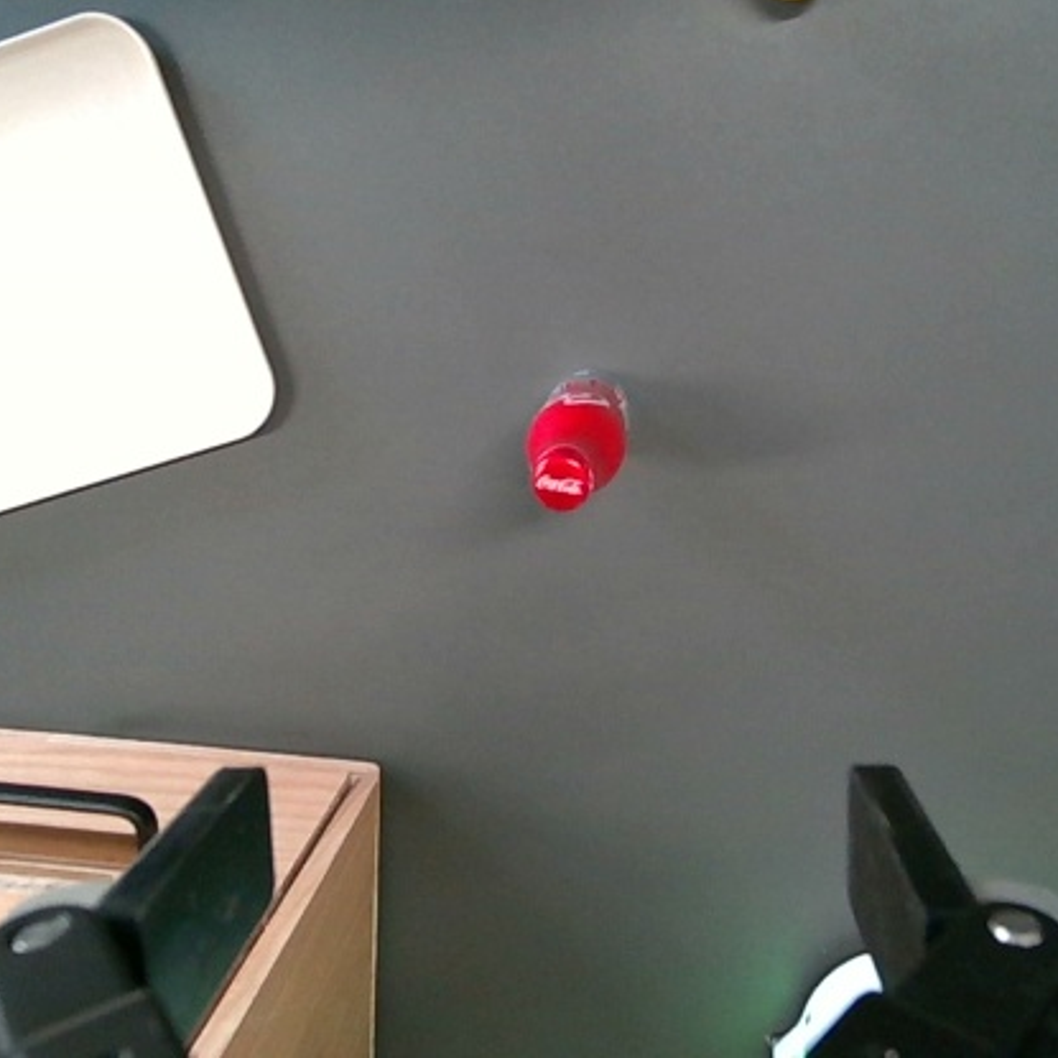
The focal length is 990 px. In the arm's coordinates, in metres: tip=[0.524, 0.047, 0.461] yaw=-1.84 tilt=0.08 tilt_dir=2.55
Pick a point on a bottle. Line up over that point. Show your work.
Bottle: pixel (579, 432)
Where the gripper would land: (617, 378)
Gap right in the image ≈ -0.017 m
Gap up in the image ≈ -0.011 m
Image right, in the arm's axes = (cos(yaw), sin(yaw)) = (cos(-1.84), sin(-1.84)) = (-0.266, -0.964)
Image up, in the arm's axes = (-sin(yaw), cos(yaw)) = (0.964, -0.266)
Move = gap right × image right + gap up × image up = -0.017 × (-0.266, -0.964) + (-0.011) × (0.964, -0.266) = (-0.006, 0.019) m
Target = tip + move = (0.524, 0.047) + (-0.006, 0.019) = (0.518, 0.066) m
Distance to move = √((-0.006)² + 0.019²) = 0.01992 m
Lined up before moving (within 0.02 m)? 0.01992 < 0.02, so yes
